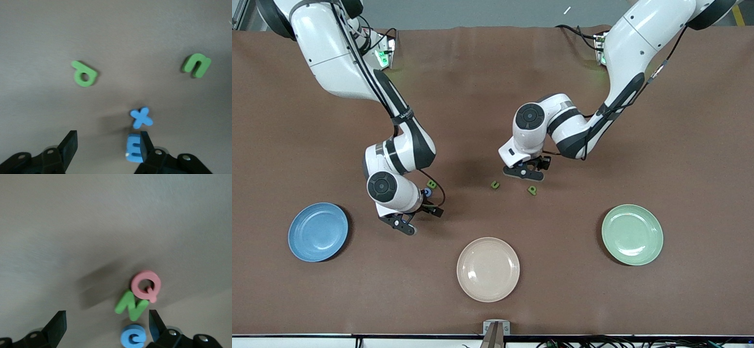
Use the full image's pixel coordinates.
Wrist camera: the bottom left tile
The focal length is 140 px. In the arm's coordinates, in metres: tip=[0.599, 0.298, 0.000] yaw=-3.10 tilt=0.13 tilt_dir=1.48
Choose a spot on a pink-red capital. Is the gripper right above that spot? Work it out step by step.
Pink-red capital: pixel (145, 284)
Spot straight below the gripper: (108, 307)
Offset right in the image ≈ 0.045 m
Offset up in the image ≈ 0.030 m
Image right, in the arm's axes = (cos(yaw), sin(yaw)) = (cos(-3.10), sin(-3.10)) = (-0.999, -0.042)
Image up, in the arm's axes = (-sin(yaw), cos(yaw)) = (0.042, -0.999)
Move = offset right * image right + offset up * image up = 0.045 * (-0.999, -0.042) + 0.030 * (0.042, -0.999) = (-0.044, -0.032) m
Goal = tip + move = (0.599, 0.298) + (-0.044, -0.032) = (0.555, 0.266) m
Distance to move = sqrt((-0.044)^2 + (-0.032)^2) = 0.054 m
Lined up (within 0.02 m)? 0.054 >= 0.02, so no
